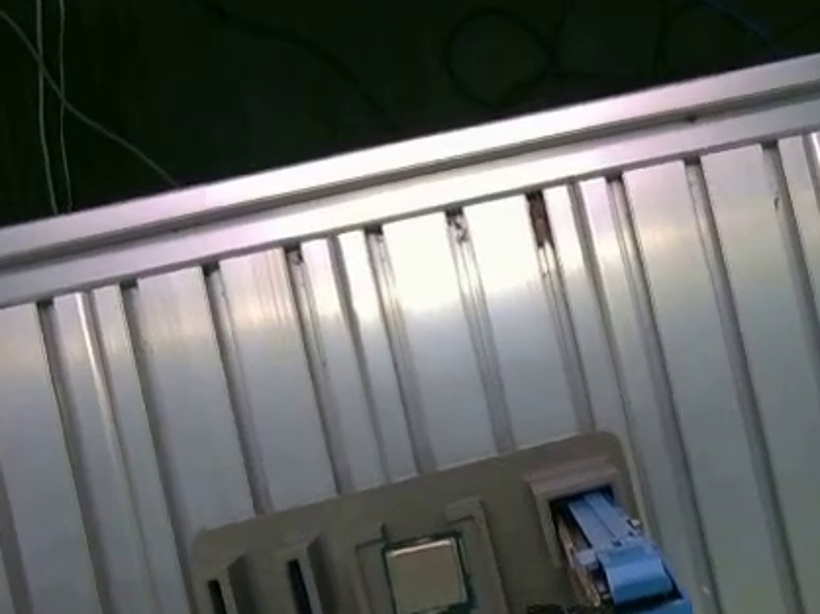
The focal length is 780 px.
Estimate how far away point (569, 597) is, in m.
0.363
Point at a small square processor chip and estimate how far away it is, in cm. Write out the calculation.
Position in the image: (420, 575)
Opposite edges: (391, 585), (464, 571)
Size in pixels = √((464 − 391)² + (585 − 571)²) = 74 px
Actual size ≈ 3.4 cm
Depth = focal length × actual size ÷ size in pixels = 780 × 3.4 ÷ 74 = 35.8 cm
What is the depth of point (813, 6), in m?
1.241
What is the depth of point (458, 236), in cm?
38.6
